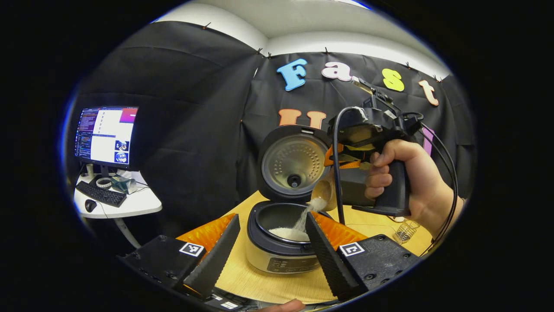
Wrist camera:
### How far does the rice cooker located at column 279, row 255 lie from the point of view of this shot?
roughly 168 millimeters

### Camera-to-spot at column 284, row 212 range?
roughly 353 millimeters

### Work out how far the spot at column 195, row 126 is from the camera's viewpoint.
roughly 734 millimeters

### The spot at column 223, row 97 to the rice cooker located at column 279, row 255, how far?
roughly 1012 millimeters

